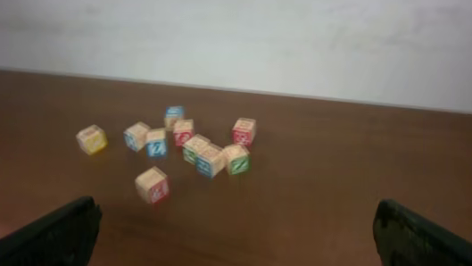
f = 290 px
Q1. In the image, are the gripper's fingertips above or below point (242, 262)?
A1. above

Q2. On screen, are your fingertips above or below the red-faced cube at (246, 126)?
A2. below

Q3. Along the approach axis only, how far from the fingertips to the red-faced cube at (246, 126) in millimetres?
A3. 359mm

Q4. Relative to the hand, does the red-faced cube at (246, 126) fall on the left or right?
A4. right

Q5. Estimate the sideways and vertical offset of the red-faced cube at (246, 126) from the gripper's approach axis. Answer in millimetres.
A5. 17mm right / 163mm down

